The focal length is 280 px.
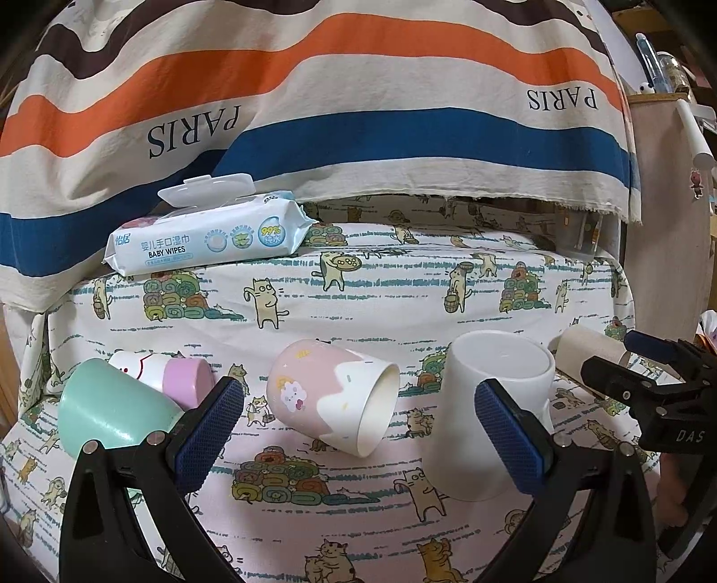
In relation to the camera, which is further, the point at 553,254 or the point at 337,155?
the point at 553,254

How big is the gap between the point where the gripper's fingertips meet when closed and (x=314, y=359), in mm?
86

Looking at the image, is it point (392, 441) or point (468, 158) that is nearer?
point (392, 441)

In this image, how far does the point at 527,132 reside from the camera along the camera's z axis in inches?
11.04

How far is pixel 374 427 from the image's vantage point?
0.751 feet

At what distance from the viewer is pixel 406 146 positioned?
28.3cm

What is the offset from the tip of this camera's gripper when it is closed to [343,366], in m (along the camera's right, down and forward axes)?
(-0.010, 0.014, 0.069)

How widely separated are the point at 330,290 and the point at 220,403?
0.18 meters

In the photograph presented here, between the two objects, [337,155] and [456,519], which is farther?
[337,155]

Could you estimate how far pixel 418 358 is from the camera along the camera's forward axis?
304 millimetres

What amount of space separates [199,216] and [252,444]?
8.26 inches

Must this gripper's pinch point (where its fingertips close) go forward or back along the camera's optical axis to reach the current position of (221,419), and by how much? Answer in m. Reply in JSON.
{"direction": "back", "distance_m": 0.044}

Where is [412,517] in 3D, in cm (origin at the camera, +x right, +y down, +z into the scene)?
(3.8, 15.1, 14.5)

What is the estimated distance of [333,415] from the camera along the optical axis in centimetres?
18.0

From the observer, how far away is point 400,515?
0.15 m

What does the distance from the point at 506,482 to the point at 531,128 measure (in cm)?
42.4

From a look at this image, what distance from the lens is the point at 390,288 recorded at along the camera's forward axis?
0.882 ft

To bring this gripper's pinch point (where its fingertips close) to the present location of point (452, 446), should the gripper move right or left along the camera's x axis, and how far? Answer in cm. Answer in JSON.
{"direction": "right", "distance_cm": 6.1}

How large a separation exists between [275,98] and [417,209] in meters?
0.27

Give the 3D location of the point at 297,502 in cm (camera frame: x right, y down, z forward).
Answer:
(-4.4, 14.7, 15.8)

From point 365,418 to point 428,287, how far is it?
0.469 feet

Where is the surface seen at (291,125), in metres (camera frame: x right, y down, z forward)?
(-0.073, -0.194, 0.257)

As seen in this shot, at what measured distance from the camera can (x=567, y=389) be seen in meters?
0.27

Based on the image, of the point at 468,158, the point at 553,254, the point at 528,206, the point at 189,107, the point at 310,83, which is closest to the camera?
the point at 189,107

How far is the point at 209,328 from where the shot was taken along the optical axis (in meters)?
0.25

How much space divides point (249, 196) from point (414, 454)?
0.30m

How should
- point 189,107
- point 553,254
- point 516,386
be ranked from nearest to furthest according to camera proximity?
point 516,386 → point 189,107 → point 553,254
